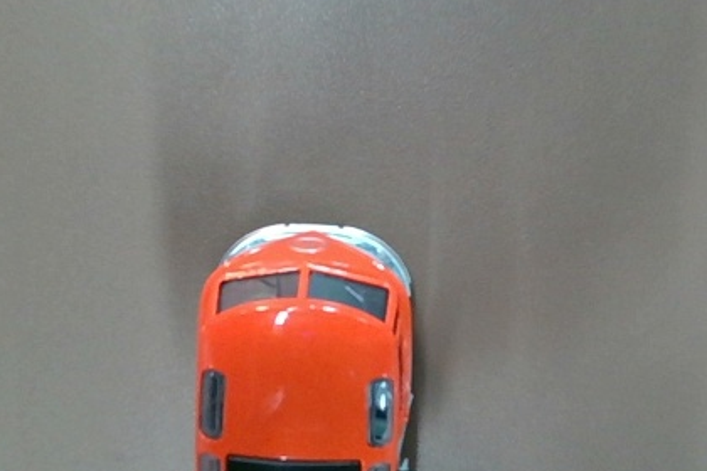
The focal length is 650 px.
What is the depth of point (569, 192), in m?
0.170
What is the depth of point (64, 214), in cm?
17.9
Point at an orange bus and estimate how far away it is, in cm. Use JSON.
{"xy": [305, 308], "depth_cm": 13.2}
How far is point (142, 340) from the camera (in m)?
0.183
